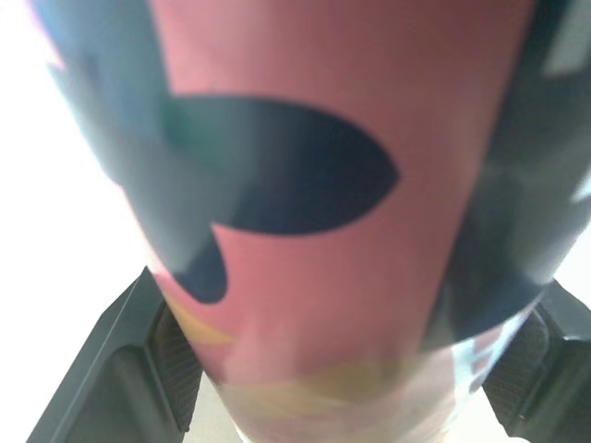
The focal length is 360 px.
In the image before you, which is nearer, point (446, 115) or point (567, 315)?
point (446, 115)

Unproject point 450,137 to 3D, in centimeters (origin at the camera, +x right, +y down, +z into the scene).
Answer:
(1.5, -0.8, 3.6)

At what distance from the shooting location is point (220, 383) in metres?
0.06

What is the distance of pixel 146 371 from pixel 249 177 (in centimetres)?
4.0

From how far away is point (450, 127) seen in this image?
36 mm

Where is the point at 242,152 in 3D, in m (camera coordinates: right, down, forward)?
(-0.006, -0.007, 0.038)

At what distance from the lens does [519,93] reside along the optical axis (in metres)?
0.03

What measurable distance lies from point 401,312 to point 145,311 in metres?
0.04

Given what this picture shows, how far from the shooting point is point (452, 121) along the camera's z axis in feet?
0.12

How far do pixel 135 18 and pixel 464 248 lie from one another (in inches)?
1.71

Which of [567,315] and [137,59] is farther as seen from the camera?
[567,315]

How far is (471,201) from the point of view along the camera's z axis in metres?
0.04

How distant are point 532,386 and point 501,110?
0.164 feet

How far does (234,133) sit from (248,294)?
24mm

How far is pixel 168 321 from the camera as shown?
6.2 centimetres

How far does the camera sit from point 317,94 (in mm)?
34

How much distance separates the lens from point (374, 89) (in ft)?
0.11

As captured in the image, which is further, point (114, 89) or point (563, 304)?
point (563, 304)

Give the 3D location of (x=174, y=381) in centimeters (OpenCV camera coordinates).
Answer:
(-2.1, 2.8, 6.4)

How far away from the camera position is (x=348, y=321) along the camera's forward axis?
0.05 metres
